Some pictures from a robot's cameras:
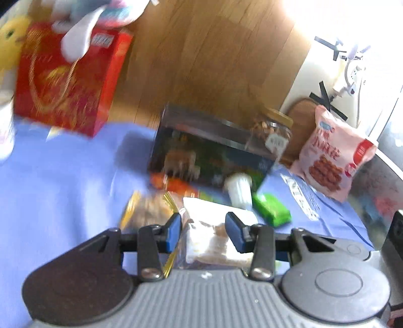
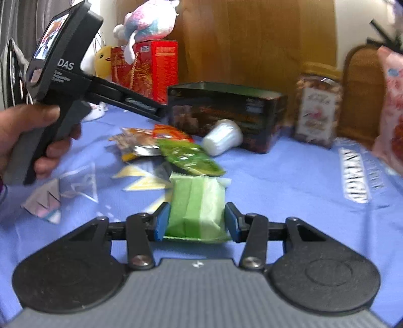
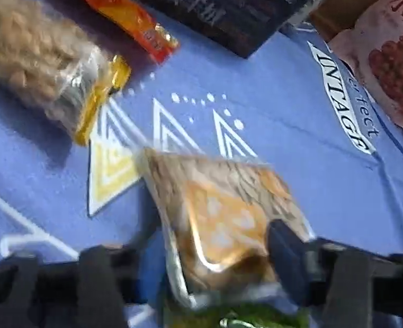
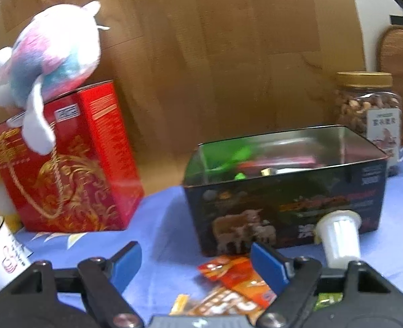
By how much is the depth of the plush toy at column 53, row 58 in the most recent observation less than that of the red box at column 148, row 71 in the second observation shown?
200 millimetres
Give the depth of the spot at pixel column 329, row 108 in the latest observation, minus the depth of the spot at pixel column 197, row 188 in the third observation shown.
211 millimetres
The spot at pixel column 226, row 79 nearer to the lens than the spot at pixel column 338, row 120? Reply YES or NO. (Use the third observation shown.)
YES
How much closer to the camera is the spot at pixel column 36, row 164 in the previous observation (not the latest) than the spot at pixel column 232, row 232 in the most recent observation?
85 millimetres
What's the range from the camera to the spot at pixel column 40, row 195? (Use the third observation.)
approx. 134 millimetres
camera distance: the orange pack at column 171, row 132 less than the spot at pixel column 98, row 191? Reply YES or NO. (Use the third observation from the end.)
NO
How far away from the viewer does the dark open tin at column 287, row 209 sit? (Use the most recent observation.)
approx. 207 millimetres
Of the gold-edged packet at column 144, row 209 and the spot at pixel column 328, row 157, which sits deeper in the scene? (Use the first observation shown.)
the spot at pixel column 328, row 157
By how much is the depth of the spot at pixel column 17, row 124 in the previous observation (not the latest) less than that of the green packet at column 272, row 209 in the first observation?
140 millimetres
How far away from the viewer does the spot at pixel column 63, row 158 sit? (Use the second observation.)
approx. 262 millimetres
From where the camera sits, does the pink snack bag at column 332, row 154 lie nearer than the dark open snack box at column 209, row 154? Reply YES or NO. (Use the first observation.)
NO
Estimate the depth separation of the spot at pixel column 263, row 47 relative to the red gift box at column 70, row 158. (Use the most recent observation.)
approx. 55 millimetres
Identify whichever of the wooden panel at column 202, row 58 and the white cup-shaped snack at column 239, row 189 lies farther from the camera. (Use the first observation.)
the wooden panel
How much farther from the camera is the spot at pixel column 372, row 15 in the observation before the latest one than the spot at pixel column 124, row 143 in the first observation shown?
180 millimetres
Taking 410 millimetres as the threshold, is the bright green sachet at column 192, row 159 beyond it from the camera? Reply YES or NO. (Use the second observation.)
NO
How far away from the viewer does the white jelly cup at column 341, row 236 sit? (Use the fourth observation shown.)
approx. 183 millimetres
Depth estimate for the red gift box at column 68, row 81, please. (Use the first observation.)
approx. 218 millimetres
